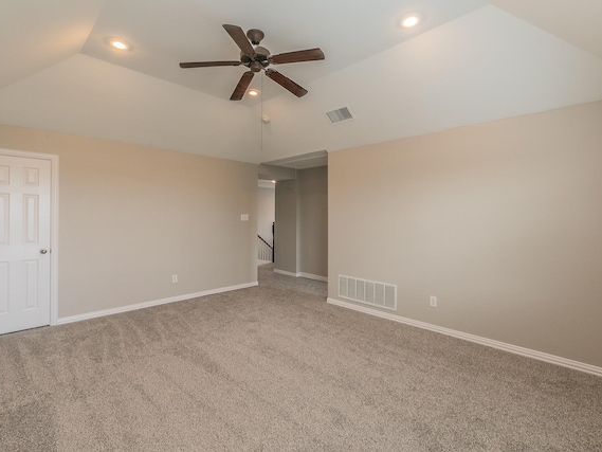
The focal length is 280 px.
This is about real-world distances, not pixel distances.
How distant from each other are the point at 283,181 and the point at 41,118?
15.7 feet

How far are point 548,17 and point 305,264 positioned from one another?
5.81 m

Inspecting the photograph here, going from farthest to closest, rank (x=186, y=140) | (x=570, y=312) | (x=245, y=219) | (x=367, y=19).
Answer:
(x=245, y=219) > (x=186, y=140) > (x=570, y=312) > (x=367, y=19)

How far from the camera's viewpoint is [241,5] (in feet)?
7.13

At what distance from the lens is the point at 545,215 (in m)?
2.89

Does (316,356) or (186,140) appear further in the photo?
(186,140)

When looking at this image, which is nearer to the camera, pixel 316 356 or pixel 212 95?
pixel 316 356

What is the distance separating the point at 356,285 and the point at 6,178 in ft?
15.9

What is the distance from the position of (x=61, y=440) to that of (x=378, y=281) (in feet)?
12.0

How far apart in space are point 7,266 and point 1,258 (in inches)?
4.4

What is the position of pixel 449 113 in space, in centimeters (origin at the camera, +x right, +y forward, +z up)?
(172, 329, 130)

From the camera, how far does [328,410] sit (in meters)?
2.11

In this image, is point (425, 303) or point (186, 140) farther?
point (186, 140)

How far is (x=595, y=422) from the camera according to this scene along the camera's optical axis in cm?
202

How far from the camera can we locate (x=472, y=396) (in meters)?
2.29

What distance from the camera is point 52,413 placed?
2010 millimetres

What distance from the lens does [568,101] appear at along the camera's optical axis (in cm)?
272

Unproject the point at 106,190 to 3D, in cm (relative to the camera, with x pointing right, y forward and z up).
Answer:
(-287, 407, 53)

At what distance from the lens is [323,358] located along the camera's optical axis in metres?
2.88

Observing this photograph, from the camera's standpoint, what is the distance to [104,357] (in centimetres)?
284

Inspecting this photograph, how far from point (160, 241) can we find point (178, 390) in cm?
289

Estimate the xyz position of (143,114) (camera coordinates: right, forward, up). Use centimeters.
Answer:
(-218, 383, 153)

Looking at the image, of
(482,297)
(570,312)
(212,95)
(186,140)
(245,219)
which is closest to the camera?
(570,312)
